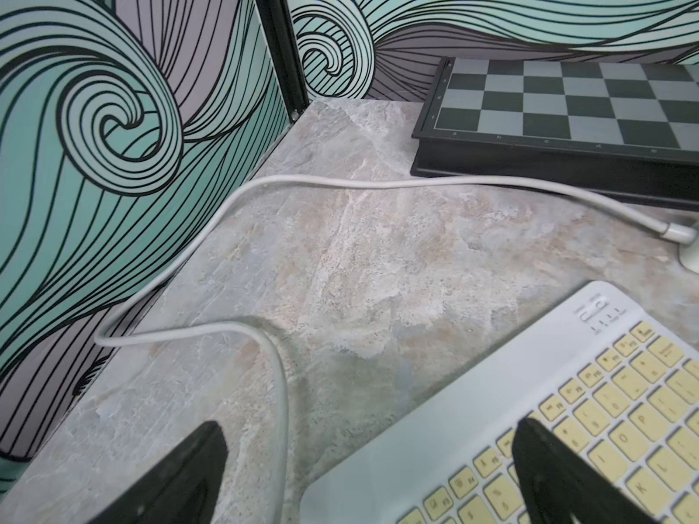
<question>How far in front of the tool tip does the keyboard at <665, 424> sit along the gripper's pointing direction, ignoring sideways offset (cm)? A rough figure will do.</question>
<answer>Only counting the approach direction, the keyboard at <665, 424> is forward of the fingertip plane by 5 centimeters.</answer>
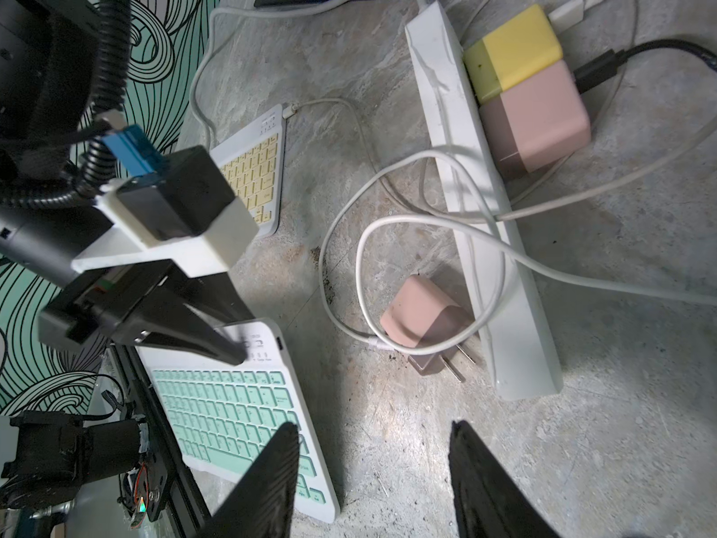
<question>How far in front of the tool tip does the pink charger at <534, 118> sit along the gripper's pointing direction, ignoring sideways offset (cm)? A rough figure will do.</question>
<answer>Only counting the approach direction, the pink charger at <534, 118> is forward of the fingertip plane by 11 centimeters.</answer>
